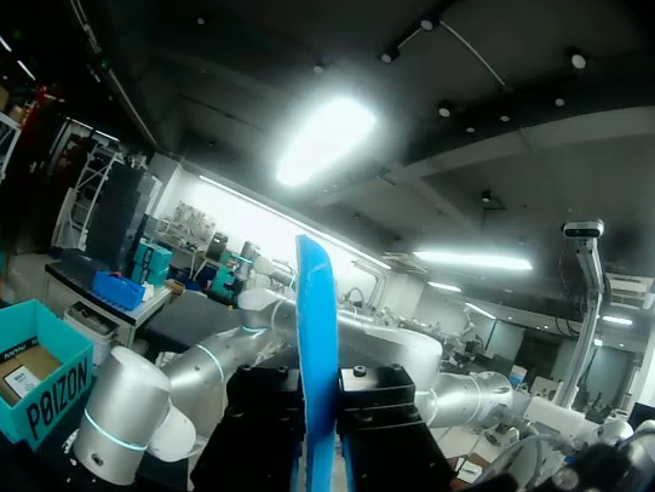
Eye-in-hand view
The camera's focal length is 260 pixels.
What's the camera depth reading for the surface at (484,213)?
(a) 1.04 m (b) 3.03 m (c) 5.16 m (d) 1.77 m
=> b
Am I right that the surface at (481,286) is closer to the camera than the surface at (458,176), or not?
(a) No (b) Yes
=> a
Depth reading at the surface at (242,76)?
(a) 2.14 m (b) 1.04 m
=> a
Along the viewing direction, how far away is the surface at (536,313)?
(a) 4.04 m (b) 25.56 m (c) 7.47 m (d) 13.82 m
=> a
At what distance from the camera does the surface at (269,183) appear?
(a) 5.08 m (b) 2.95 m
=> a
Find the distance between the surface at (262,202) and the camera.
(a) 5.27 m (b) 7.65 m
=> a
